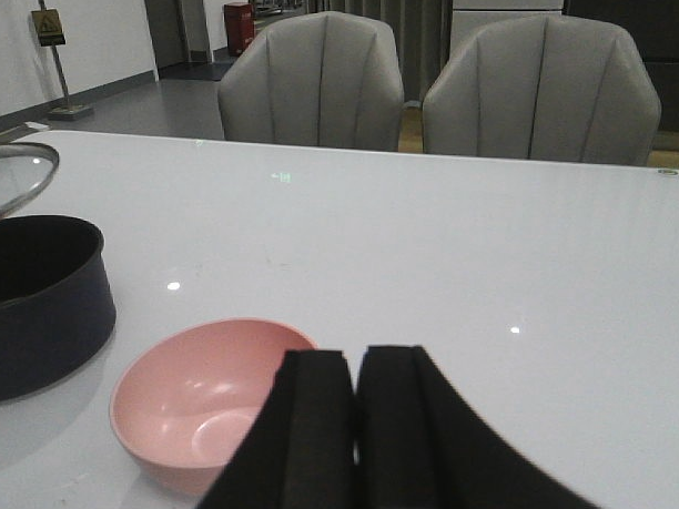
Is the distance from the camera to pixel (533, 238) greater than the distance to pixel (211, 297)? True or false?
true
Is the distance from the camera to pixel (604, 126) greater than the distance to pixel (413, 440)? True or false?
true
Is the distance from the camera to pixel (466, 92) greater than the distance to pixel (385, 413)? True or false?
true
what depth is pixel (622, 77) at
approximately 110.7 centimeters
Can you estimate how far pixel (466, 92) is from pixel (385, 413)?
approximately 122.1 centimeters
Estimate how far pixel (604, 126) lies from pixel (533, 238) in the physical scene.
approximately 66.1 centimeters
